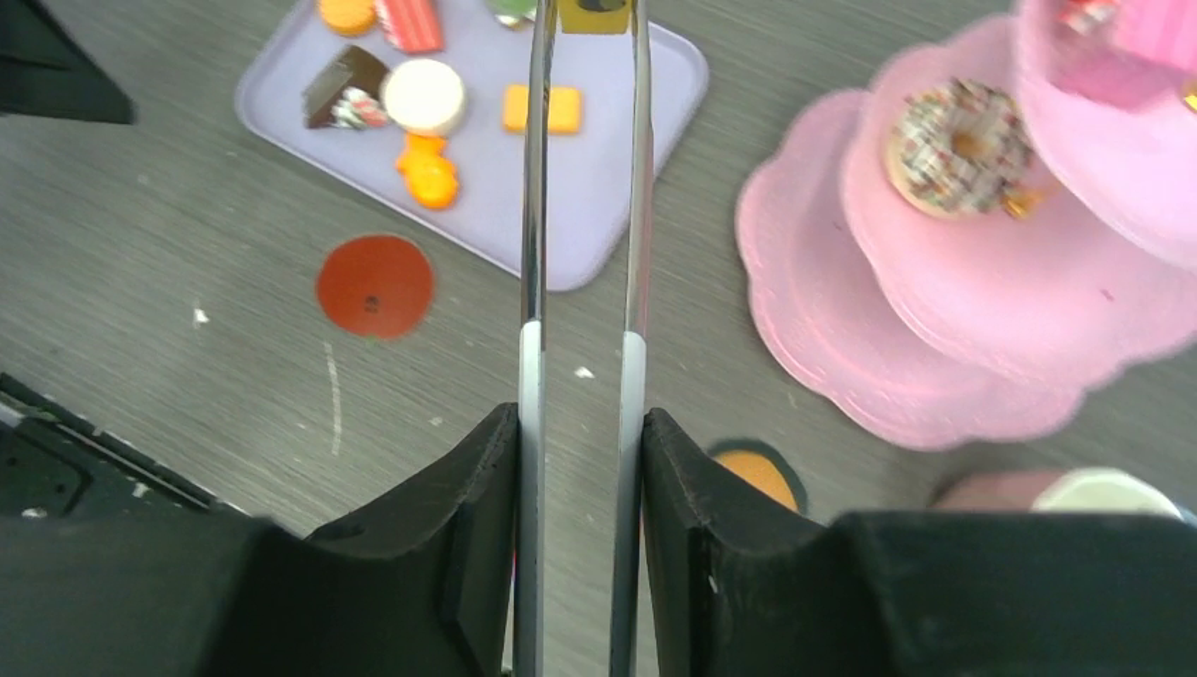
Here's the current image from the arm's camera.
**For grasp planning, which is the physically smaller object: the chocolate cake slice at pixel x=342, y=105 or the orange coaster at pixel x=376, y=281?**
chocolate cake slice

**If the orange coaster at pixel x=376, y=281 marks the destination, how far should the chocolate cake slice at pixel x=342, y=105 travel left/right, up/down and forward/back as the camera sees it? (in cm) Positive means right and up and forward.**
(+2, -12, +1)

